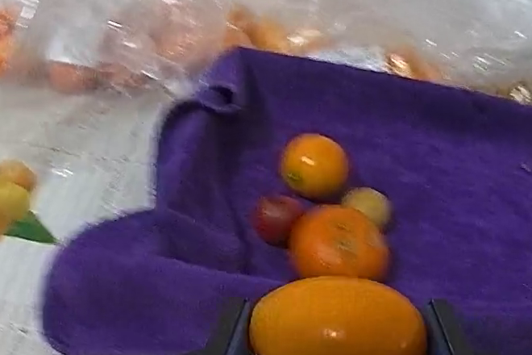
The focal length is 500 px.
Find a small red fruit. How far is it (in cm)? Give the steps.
Location: (275, 213)
Endpoints: (262, 239), (287, 195)
Size in the image = √((287 − 262)² + (239 − 195)²) = 51 px
Physical size ≈ 2.3 cm
Distance = focal length × physical size / size in the image = 500 × 2.3 / 51 = 22.5 cm
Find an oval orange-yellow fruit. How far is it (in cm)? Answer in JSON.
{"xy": [347, 340], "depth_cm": 10.2}
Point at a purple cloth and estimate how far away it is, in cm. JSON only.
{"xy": [495, 228], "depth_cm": 27.6}
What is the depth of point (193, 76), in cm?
29.8
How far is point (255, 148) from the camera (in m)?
0.289
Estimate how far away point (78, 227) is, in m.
0.216
